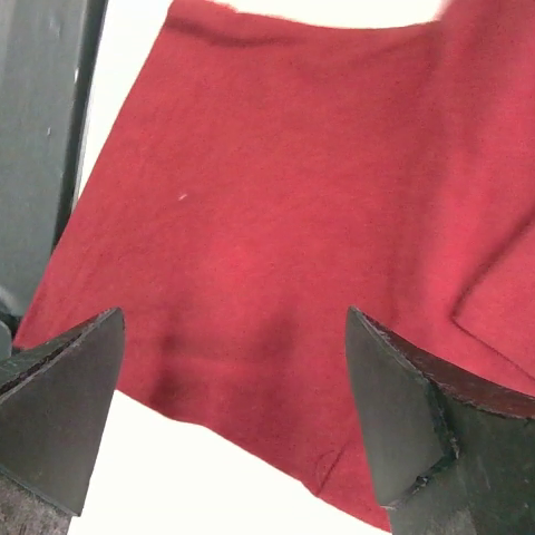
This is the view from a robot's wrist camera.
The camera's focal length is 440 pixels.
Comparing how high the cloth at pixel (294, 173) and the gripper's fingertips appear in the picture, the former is higher.
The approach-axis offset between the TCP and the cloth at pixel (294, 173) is 7.3 cm.
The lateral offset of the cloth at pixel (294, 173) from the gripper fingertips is 2.6 cm to the right.
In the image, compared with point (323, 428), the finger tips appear higher.
